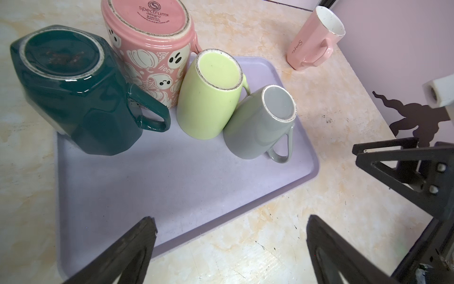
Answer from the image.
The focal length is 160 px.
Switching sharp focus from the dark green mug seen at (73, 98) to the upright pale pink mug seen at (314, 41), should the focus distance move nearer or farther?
farther

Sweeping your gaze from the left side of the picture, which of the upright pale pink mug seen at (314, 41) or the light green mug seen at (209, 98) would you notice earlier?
the light green mug

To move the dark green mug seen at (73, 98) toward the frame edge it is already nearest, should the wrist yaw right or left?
right

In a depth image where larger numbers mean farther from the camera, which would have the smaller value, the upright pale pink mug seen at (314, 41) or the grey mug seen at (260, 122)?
the grey mug

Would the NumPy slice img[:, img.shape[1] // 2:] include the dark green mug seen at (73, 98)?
no

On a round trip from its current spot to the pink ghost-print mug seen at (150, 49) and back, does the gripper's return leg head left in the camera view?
no

